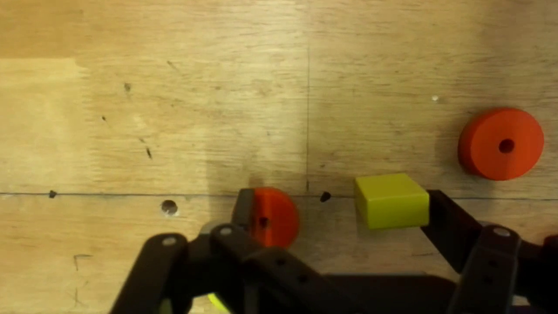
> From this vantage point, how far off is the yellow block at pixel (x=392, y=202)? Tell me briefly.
5.6 in or so.
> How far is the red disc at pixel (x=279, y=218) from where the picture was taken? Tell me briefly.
Close to 6.7 in.
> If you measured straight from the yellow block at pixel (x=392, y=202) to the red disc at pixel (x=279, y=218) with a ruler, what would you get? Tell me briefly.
Estimated: 2.3 in.
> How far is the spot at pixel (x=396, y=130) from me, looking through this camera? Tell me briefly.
About 6.5 in from the camera.
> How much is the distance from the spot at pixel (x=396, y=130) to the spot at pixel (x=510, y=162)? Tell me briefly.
Roughly 2.2 in.
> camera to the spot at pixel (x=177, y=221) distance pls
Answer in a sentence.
Its depth is about 7.4 in.
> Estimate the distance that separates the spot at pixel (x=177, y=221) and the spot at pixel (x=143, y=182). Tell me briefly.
Looks like 1.2 in.
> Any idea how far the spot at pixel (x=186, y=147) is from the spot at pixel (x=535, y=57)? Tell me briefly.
About 7.2 in apart.
